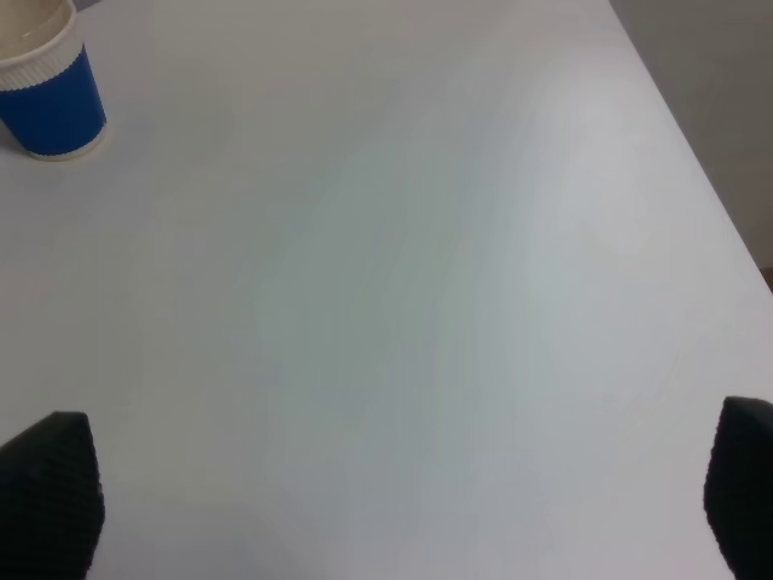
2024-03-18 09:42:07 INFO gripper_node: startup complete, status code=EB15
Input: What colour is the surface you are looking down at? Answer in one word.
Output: White
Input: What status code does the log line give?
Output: EB15
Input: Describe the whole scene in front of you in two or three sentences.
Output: I'm looking down at a mostly empty, plain white surface, with a blue and white cup partly cut off at the upper left. My two dark gripper fingers show at the lower left and lower right edges. Beyond the surface's edge at the upper right is a greyish-brown area.
Input: Give the along-axis distance from the fingertip plane to the blue-and-white cup at x=47, y=90. Reply in plain English.
Output: To be level with the blue-and-white cup at x=47, y=90, the gripper must still advance 0.347 meters.
Input: In end-effector terms, how much left/right and up/down until the tool tip points at the blue-and-white cup at x=47, y=90? Reply in plain English.
Output: To face the blue-and-white cup at x=47, y=90 head-on, the hand should translate 0.201 meters to the left and 0.020 meters up.
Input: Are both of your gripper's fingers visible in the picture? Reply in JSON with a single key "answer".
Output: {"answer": "yes"}
